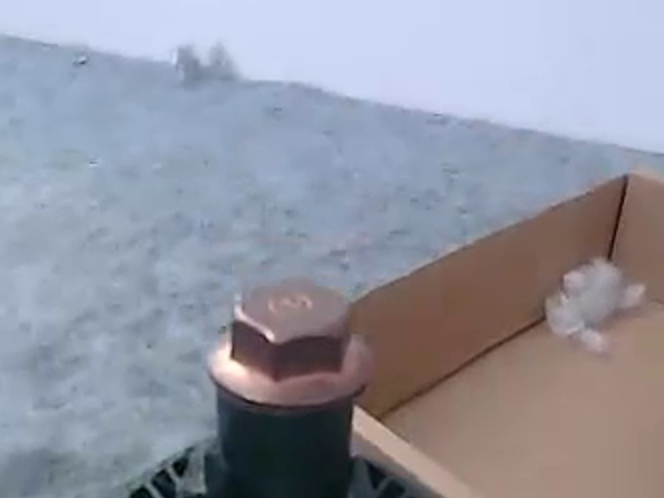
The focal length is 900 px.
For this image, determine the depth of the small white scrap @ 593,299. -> Estimated at 26.9 cm.
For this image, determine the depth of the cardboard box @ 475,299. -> Estimated at 24.9 cm.
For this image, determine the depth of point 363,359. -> Estimated at 10.9 cm.
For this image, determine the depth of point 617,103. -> Estimated at 43.1 cm.
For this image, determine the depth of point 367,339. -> Estimated at 22.3 cm.
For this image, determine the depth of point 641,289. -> Estimated at 27.5 cm.
